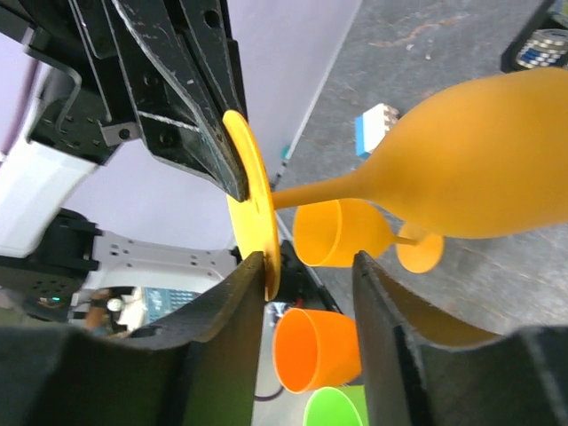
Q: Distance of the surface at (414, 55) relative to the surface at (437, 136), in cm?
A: 45.4 cm or so.
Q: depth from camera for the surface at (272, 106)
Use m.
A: Somewhere near 0.824 m.
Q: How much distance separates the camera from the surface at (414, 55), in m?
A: Somewhere near 0.548 m.
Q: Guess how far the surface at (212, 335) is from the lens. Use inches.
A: 2.8 in from the camera.
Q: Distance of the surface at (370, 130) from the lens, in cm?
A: About 55.3 cm.
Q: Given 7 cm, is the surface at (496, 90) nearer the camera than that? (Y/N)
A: N
